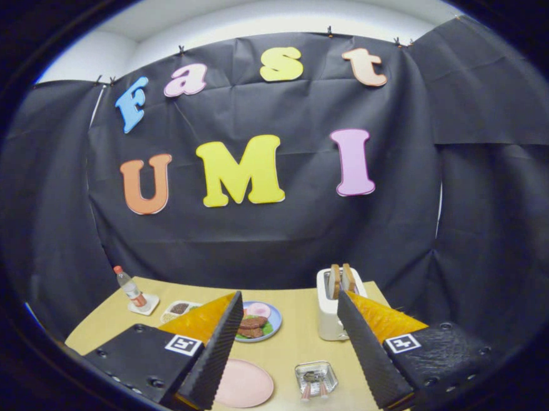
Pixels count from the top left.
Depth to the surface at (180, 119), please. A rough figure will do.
roughly 749 mm
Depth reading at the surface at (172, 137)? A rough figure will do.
roughly 765 mm
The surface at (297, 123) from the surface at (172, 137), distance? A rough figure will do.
roughly 547 mm
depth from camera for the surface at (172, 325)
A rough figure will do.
roughly 81 mm
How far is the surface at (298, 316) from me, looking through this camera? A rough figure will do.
roughly 549 mm
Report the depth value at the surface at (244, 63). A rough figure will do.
roughly 689 mm
